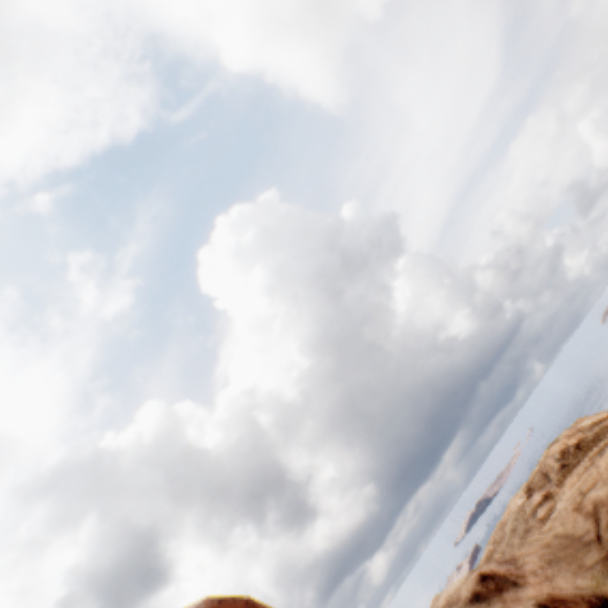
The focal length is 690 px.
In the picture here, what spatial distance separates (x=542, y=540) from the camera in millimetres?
11475

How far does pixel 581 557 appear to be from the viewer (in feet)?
32.8

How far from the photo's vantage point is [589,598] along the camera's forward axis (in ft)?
29.4

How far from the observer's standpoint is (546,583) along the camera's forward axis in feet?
33.4

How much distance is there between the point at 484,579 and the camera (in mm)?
11182

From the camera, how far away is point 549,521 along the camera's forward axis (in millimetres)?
12204

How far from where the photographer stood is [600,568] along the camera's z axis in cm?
937

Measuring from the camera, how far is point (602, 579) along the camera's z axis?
9.24m

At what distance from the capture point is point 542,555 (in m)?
10.9
